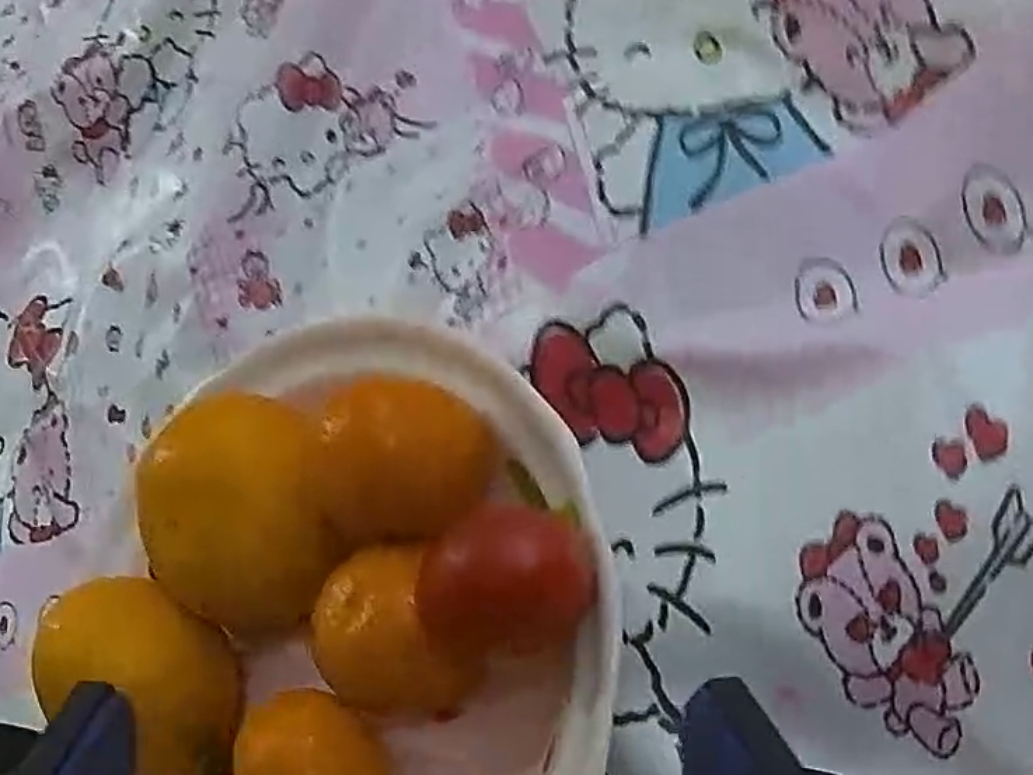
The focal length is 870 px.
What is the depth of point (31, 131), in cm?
38.6
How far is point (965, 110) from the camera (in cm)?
15.3
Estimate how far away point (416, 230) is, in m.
0.259
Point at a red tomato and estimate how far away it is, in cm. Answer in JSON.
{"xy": [509, 582], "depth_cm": 16.7}
